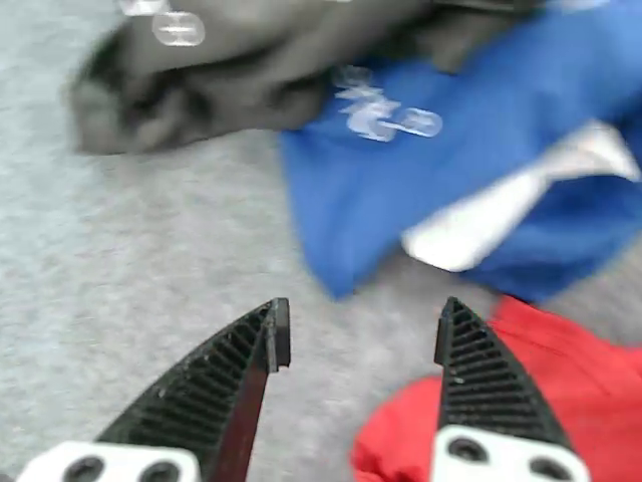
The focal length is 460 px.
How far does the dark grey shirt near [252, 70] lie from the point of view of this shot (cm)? About 17.8 cm.
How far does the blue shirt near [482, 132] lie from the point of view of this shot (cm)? About 15.5 cm.
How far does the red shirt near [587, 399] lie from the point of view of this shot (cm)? About 20.5 cm.
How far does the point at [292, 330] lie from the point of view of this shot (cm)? About 24.1 cm.
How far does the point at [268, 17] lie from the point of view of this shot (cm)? About 15.7 cm.
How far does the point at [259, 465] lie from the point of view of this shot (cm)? About 24.9 cm.
